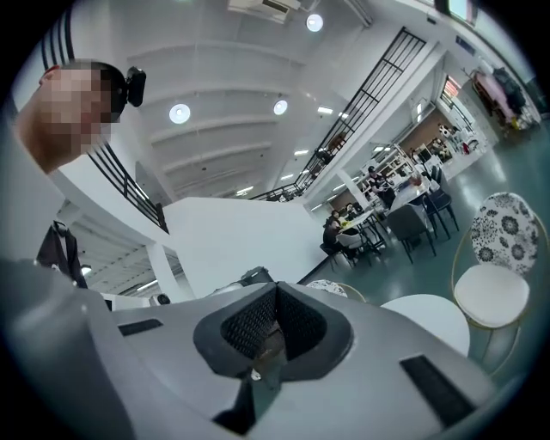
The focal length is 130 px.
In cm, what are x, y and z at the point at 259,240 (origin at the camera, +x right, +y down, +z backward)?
(-41.6, 50.1, -318.3)

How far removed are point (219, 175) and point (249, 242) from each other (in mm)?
3982

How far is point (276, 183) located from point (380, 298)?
6541 mm

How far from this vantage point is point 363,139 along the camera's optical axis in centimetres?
306.9

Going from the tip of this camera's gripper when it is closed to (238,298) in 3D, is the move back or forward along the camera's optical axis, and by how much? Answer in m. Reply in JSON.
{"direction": "back", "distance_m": 0.033}

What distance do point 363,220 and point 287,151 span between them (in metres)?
4.769

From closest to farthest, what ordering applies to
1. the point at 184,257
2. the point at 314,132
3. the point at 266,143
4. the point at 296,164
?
1. the point at 184,257
2. the point at 314,132
3. the point at 266,143
4. the point at 296,164

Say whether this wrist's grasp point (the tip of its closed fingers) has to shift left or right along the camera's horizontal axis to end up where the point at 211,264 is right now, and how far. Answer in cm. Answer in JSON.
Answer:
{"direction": "left", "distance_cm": 137.5}

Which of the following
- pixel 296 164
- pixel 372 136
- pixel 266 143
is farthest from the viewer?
pixel 296 164

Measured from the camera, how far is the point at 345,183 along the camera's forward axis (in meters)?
4.185

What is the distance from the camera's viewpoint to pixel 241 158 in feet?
17.634

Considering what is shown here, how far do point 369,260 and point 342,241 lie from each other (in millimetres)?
674

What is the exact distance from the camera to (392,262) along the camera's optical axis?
1536 mm

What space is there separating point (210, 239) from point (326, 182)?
4.459 metres

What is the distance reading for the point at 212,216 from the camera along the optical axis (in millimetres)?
3072

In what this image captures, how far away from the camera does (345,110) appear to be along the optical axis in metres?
3.110

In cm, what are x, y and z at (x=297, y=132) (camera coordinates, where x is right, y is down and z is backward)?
(88.3, -352.5, -462.6)

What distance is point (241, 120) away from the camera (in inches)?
154.08

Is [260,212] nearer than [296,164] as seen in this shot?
Yes

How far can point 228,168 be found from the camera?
5.420 m

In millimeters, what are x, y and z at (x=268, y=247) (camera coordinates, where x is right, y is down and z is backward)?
(-182, 673, -3184)

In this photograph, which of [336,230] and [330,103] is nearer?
[336,230]

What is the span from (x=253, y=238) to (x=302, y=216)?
175.3 cm

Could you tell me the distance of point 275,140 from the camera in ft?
17.704

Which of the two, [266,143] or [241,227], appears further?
[266,143]

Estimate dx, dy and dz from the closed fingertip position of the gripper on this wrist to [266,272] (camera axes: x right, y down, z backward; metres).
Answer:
(-0.175, 1.012, -2.399)

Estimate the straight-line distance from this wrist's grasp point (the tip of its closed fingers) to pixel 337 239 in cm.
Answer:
255.0
